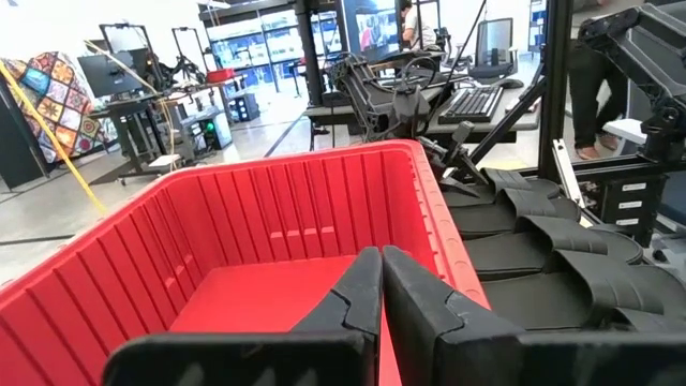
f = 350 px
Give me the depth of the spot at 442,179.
0.68 m
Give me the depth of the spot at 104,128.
5.79 m
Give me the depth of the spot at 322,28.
1.35 m
